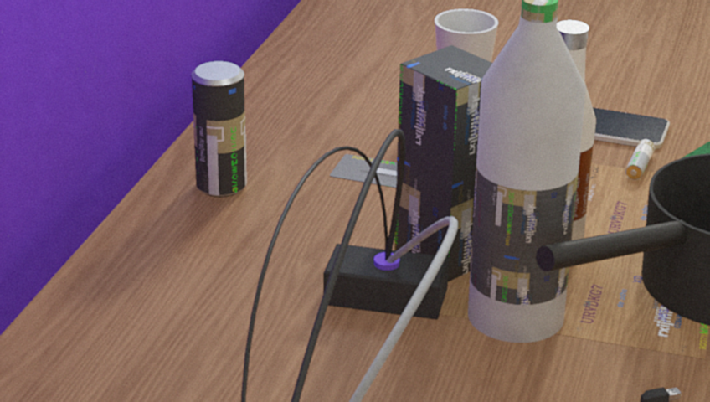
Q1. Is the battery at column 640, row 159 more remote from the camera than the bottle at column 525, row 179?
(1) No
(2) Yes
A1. (2) Yes

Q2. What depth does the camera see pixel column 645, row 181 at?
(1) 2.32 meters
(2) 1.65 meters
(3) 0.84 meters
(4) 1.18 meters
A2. (2) 1.65 meters

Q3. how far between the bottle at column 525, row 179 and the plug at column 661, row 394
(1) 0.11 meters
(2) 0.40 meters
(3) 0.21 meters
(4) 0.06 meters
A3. (3) 0.21 meters

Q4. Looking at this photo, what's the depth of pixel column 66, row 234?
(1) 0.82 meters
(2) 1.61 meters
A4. (2) 1.61 meters

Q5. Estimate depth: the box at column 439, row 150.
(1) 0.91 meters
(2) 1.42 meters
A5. (2) 1.42 meters

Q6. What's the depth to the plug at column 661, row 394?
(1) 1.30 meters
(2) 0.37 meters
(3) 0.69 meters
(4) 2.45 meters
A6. (1) 1.30 meters

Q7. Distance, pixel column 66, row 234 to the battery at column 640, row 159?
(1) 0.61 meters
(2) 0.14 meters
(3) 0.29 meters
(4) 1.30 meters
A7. (1) 0.61 meters

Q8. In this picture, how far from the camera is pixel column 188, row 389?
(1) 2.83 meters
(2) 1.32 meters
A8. (2) 1.32 meters

